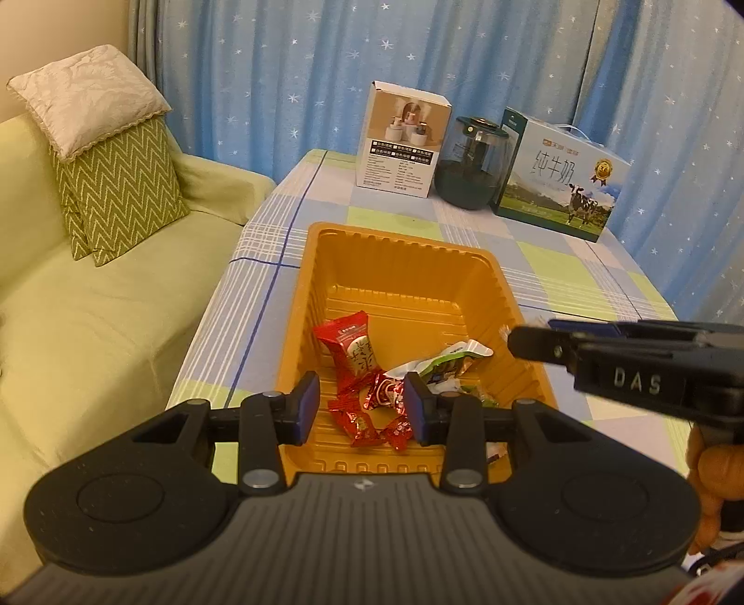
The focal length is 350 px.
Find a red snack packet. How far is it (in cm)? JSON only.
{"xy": [344, 337], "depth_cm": 28.1}
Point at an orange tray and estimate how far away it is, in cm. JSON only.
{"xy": [427, 295], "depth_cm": 40.4}
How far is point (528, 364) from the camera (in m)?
0.27
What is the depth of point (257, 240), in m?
0.43
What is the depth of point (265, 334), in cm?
32.6
